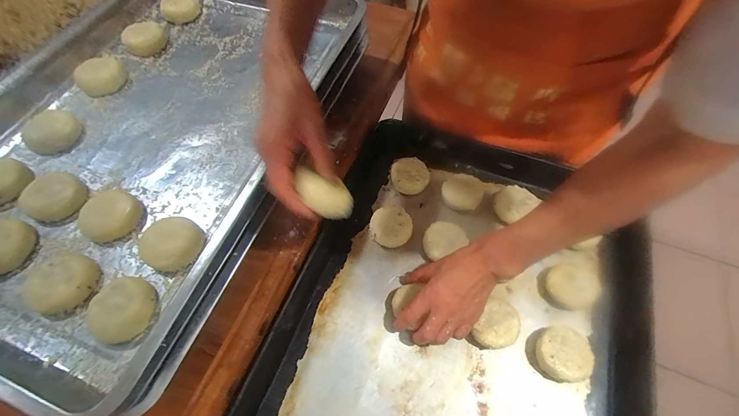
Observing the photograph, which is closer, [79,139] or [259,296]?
[259,296]

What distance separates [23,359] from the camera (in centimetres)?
30.7

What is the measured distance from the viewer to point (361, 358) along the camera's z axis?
16.20 inches

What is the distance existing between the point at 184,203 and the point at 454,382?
0.385 meters

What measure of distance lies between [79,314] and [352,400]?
0.297 meters

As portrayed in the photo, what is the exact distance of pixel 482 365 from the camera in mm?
411

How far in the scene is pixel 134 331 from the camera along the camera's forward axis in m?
0.321

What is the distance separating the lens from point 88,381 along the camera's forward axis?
303 mm

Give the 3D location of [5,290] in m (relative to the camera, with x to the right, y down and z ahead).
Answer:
(-0.374, 0.085, 0.346)

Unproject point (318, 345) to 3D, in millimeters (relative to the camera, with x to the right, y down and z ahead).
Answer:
(-62, 168, 413)

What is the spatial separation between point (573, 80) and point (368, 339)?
1.379ft

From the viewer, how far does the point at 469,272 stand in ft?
1.224

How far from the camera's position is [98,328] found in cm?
31.2

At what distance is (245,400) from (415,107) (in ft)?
1.648

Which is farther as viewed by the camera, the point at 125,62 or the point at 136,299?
the point at 125,62

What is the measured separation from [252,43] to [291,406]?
0.524 metres

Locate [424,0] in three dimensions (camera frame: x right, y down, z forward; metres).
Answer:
(0.081, -0.308, 0.499)

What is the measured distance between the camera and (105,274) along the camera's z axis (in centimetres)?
35.5

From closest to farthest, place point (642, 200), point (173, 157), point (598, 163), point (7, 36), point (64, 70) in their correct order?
point (642, 200) < point (598, 163) < point (173, 157) < point (64, 70) < point (7, 36)

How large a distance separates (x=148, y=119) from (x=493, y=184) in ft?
1.708

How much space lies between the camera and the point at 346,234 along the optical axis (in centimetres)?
48.7

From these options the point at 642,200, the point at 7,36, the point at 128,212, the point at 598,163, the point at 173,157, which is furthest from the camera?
the point at 7,36

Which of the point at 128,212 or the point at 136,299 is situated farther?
the point at 128,212
